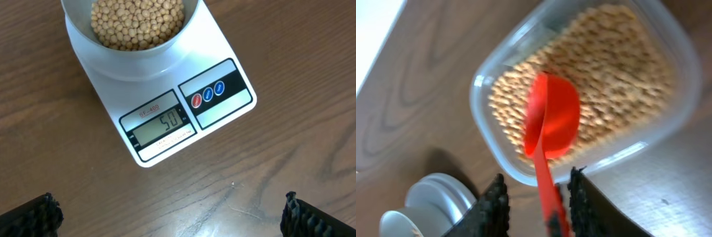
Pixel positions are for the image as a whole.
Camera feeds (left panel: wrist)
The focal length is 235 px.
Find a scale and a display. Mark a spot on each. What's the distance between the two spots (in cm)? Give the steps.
Scale: pixel (218, 43), depth ~ 25.5 cm
Display: pixel (160, 123), depth ~ 25.0 cm
Gap in the image plane ~ 10.8 cm
Depth gap = 25.5 - 25.0 = 0.5 cm
Straight-line distance = sqrt(gap in the image plane**2 + depth gap**2) = sqrt(10.8**2 + 0.5**2) = 10.8 cm
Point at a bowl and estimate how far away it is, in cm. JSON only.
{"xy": [135, 29], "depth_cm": 22.2}
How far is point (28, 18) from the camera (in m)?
0.274
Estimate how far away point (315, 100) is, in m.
0.276
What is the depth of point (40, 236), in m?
0.084
